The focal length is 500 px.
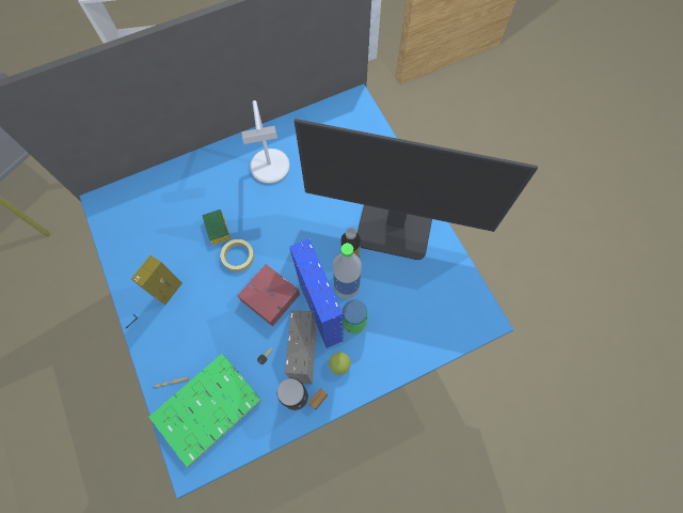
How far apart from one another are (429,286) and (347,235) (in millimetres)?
314

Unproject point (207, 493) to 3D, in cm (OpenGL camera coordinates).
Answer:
(-52.5, -92.6, -194.8)

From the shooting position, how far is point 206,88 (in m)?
1.45

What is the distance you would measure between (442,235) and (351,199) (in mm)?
326

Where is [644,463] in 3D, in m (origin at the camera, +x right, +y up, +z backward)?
(1.203, -0.821, -1.977)

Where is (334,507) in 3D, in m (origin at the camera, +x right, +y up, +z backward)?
(-0.027, -0.970, -1.928)

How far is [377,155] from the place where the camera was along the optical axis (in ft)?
3.90

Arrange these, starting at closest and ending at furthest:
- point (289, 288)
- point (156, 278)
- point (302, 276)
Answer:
point (302, 276)
point (156, 278)
point (289, 288)

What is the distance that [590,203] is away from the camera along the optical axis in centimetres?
239.0

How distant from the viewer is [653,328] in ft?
7.12

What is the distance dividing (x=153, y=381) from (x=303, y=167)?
0.73 metres

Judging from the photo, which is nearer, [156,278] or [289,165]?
[156,278]

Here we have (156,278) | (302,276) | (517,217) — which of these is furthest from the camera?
(517,217)

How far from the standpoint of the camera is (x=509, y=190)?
119.5cm

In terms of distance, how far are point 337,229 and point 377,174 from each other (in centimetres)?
33.2

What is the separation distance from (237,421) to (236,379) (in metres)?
0.11

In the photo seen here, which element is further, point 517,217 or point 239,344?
point 517,217

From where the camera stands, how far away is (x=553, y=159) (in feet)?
8.13

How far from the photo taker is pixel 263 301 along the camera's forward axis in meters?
1.42

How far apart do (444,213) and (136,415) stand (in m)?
1.53

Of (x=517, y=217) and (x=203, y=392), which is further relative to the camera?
(x=517, y=217)

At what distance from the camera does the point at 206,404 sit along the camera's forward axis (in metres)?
1.35

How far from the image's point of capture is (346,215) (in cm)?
157.6
